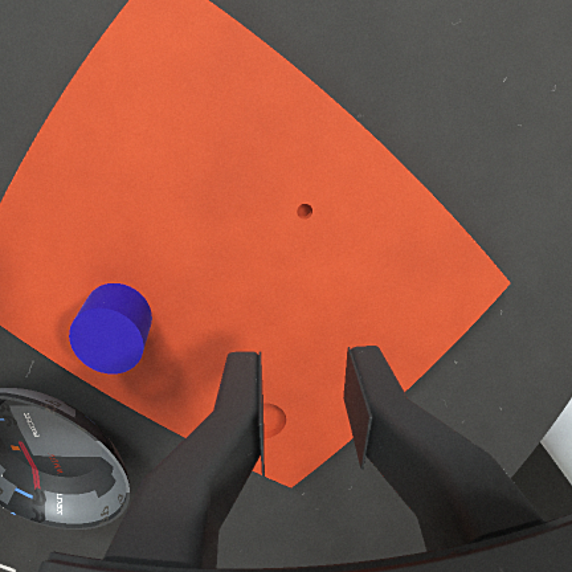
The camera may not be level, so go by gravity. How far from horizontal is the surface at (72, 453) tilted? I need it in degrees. 0
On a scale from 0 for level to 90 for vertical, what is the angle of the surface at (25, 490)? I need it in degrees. 51
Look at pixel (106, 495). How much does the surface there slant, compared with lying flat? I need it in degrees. 53
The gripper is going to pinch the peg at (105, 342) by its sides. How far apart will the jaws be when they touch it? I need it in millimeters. 29
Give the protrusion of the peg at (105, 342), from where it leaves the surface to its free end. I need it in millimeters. 21
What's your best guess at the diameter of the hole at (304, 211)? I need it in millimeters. 6
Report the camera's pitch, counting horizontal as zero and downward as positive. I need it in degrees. 64
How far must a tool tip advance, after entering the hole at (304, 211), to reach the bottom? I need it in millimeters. 4
